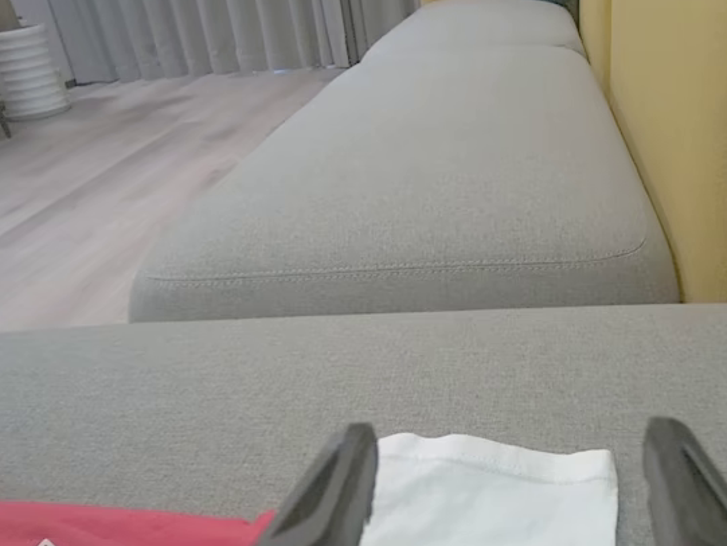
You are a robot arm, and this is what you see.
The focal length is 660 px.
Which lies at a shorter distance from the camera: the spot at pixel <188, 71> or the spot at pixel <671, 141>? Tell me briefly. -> Should be the spot at pixel <671, 141>.
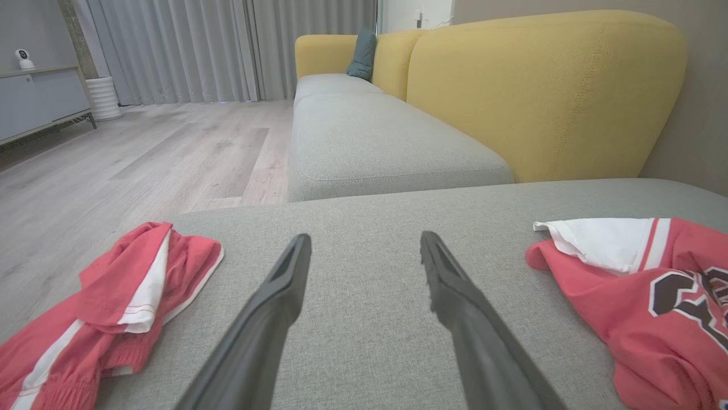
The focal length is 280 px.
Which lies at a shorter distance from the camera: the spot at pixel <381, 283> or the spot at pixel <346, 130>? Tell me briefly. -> Should be the spot at pixel <381, 283>.
